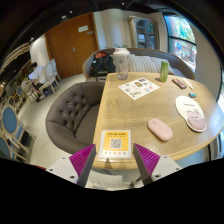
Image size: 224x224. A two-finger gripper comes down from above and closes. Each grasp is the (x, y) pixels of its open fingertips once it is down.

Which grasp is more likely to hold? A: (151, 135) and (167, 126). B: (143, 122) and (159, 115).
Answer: A

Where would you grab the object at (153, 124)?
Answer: [[153, 139], [168, 125]]

